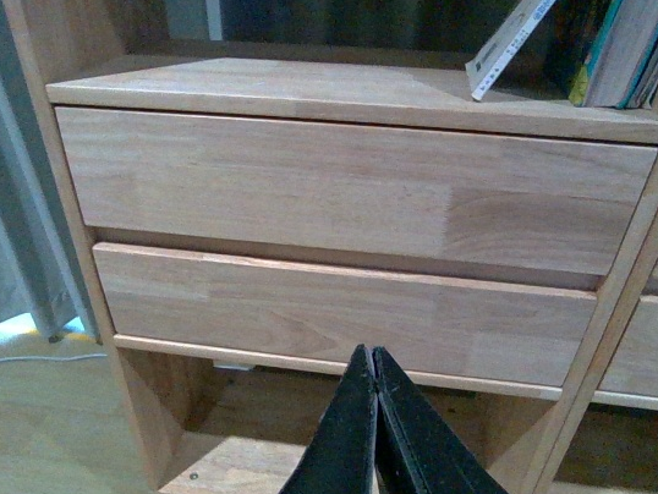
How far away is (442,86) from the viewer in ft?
1.595

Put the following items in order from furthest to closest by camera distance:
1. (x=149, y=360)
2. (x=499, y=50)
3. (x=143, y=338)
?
(x=149, y=360)
(x=143, y=338)
(x=499, y=50)

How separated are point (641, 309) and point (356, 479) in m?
0.526

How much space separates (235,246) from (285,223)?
7.0cm

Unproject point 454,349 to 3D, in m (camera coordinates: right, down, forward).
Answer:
(0.139, 0.113, 0.539)

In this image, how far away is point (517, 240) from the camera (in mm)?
462

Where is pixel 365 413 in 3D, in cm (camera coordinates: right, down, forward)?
(0.6, 2.6, 7.6)

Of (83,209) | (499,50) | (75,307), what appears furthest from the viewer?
(75,307)

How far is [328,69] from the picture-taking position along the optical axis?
0.548m

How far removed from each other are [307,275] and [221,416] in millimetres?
549

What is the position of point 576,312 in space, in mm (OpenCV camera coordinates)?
(251, 67, 494)

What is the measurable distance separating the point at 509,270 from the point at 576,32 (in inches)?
9.29

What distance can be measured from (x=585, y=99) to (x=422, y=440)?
43.9 cm

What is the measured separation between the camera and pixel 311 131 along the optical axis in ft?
1.426

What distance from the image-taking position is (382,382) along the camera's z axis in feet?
0.279

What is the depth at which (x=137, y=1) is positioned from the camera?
1.997ft

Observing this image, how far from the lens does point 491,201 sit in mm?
446

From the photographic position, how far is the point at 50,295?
1.220 metres

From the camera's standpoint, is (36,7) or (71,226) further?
(71,226)

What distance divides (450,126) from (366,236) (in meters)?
0.130

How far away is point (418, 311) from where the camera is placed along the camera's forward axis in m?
0.518

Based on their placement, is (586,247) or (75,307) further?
(75,307)
